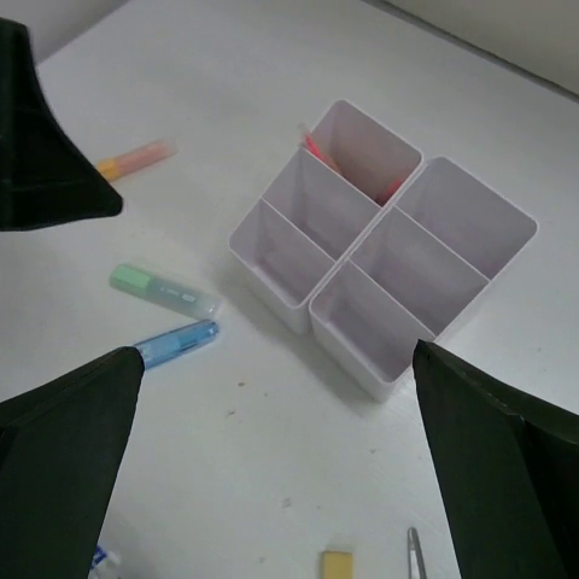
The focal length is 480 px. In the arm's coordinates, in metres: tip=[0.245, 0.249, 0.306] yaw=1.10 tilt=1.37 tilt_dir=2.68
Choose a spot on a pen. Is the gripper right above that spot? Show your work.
Pen: at (163, 349)
Going straight down, the gripper lands at: (317, 476)
Offset right in the image ≈ -0.138 m
Offset up in the image ≈ 0.112 m
Image right, in the arm's axes = (cos(yaw), sin(yaw)) = (cos(1.10), sin(1.10)) = (0.454, 0.891)
Image up, in the arm's axes = (-sin(yaw), cos(yaw)) = (-0.891, 0.454)
Move = offset right * image right + offset up * image up = -0.138 * (0.454, 0.891) + 0.112 * (-0.891, 0.454) = (-0.162, -0.072) m
New position = tip + move = (0.245, 0.249) + (-0.162, -0.072) = (0.083, 0.177) m
Distance to move = sqrt((-0.162)^2 + (-0.072)^2) = 0.177 m
Lined up (within 0.02 m)? 0.177 >= 0.02, so no
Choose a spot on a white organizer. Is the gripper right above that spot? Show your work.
White organizer: at (332, 272)
Going straight down, the gripper lands at: (317, 476)
Offset right in the image ≈ 0.020 m
Offset up in the image ≈ 0.141 m
Image right, in the arm's axes = (cos(yaw), sin(yaw)) = (cos(1.10), sin(1.10)) = (0.454, 0.891)
Image up, in the arm's axes = (-sin(yaw), cos(yaw)) = (-0.891, 0.454)
Move = offset right * image right + offset up * image up = 0.020 * (0.454, 0.891) + 0.141 * (-0.891, 0.454) = (-0.117, 0.082) m
New position = tip + move = (0.245, 0.249) + (-0.117, 0.082) = (0.128, 0.331) m
Distance to move = sqrt((-0.117)^2 + 0.082^2) = 0.143 m
Lined up (within 0.02 m)? 0.143 >= 0.02, so no
